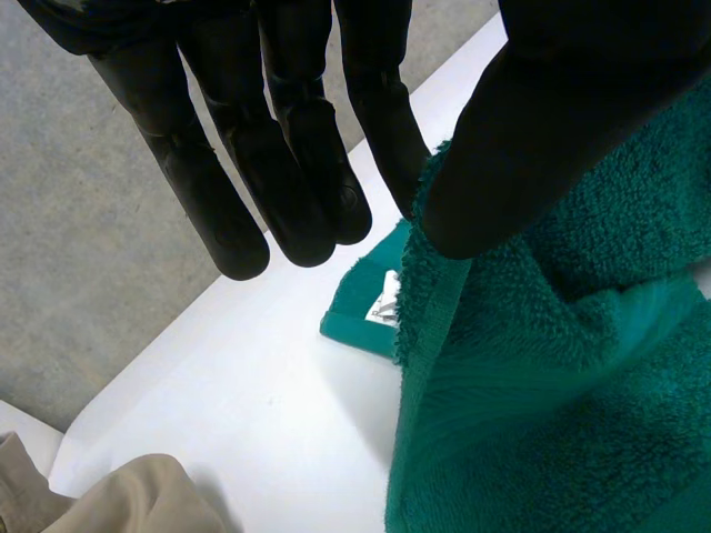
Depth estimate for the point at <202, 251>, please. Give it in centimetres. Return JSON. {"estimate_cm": 65.8}
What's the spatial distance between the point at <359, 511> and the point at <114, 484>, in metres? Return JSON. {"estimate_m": 0.142}
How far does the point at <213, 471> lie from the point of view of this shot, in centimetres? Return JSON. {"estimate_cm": 31.3}
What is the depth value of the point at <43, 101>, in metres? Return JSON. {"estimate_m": 0.538}
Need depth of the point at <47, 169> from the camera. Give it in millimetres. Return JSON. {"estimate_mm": 557}
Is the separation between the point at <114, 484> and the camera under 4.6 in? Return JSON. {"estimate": false}
